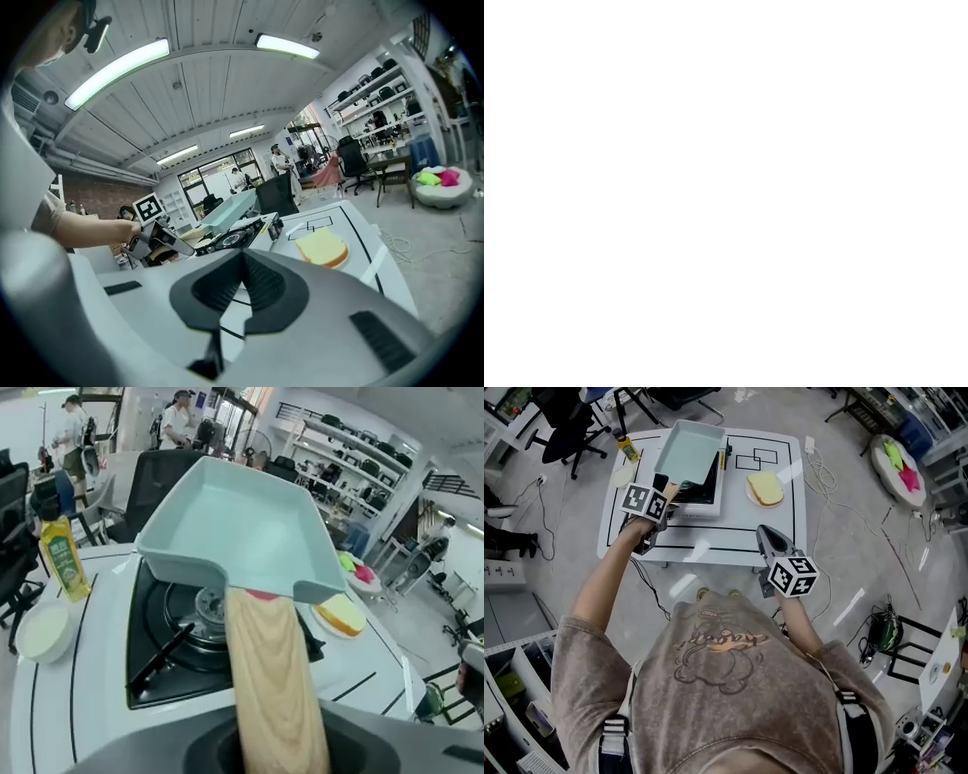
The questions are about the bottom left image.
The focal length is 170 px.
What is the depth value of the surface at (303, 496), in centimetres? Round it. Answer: 23
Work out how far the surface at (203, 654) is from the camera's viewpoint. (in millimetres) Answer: 164
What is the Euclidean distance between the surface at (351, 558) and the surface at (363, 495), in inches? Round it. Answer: 62
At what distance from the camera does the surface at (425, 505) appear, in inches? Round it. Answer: 154
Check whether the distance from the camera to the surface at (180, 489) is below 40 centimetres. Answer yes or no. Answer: Yes.
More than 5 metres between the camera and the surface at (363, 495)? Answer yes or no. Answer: No.
